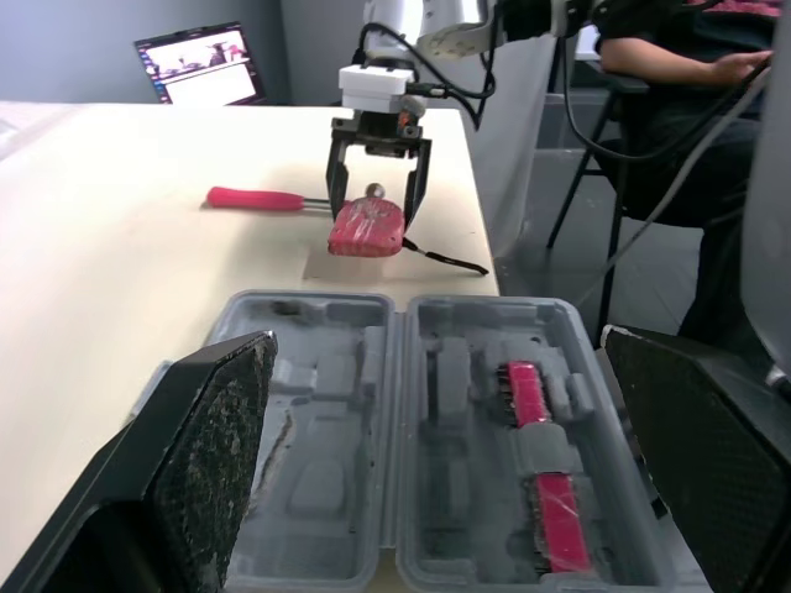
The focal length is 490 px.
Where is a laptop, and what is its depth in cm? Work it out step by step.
Position in the image: (202, 67)
Edges: (152, 81), (253, 61)
Size in the image = sqrt((253 - 152)**2 + (81 - 61)**2) = 103 px
Physical size ~ 22.3 cm
Depth = focal length * physical size / size in the image = 490 * 22.3 / 103 = 106.1 cm
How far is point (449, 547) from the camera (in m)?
0.218
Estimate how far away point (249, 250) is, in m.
0.422
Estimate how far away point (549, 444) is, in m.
0.250
